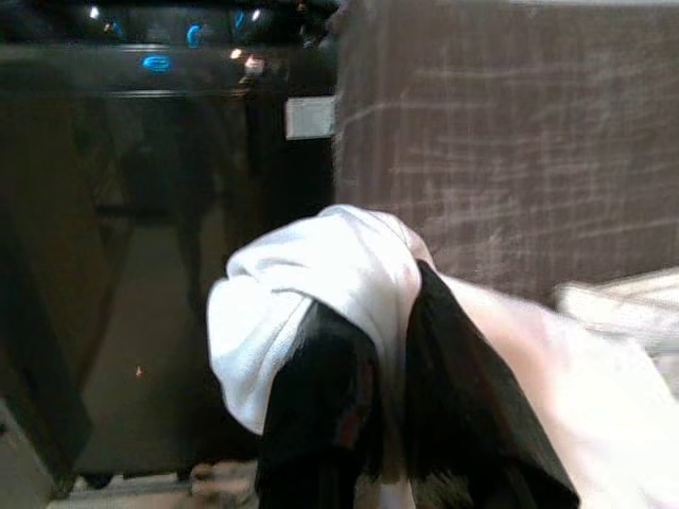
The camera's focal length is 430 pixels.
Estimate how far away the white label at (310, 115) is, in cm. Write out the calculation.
Actual span ≈ 4.9 cm
Edge pixels: (310, 98), (310, 138)
Span in pixels = 138 - 98 = 40 px
Depth = focal length × actual span / span in pixels = 430 × 4.9 / 40 = 52.7 cm
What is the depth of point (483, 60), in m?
0.29
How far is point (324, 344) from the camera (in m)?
0.06
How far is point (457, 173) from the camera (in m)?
0.30
